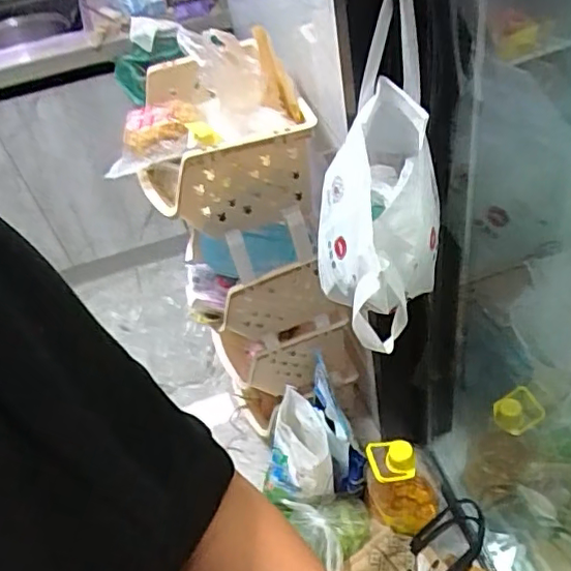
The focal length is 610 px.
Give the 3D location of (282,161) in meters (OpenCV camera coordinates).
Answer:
(-0.002, -0.203, 1.039)

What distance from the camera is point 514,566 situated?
1.34 meters

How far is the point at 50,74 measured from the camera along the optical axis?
1739mm

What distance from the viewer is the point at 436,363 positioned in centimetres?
119.4

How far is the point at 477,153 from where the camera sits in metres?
0.86

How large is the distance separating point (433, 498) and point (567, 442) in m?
0.34

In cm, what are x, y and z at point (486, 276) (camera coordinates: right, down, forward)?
(46.5, -2.1, 137.9)

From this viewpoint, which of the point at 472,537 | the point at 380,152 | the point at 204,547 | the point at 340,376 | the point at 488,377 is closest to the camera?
the point at 204,547

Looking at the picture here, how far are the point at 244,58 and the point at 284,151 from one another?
17.0cm

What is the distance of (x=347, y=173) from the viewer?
83.5 centimetres

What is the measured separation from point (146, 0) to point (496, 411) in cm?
130.3

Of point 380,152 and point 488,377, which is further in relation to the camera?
point 488,377

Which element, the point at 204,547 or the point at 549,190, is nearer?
the point at 204,547

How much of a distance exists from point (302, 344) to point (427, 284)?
21.76 inches

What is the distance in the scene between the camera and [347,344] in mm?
1505

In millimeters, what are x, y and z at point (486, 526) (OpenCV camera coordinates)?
(444, 531, 1273)

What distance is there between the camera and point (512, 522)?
1254 millimetres

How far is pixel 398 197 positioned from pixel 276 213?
394 millimetres

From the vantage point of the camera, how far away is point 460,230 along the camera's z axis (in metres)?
0.94

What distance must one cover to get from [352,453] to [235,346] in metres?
0.45

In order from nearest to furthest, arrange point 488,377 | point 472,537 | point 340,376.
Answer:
point 472,537 → point 488,377 → point 340,376

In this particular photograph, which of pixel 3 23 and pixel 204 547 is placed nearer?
pixel 204 547

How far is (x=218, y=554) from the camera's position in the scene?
322 millimetres
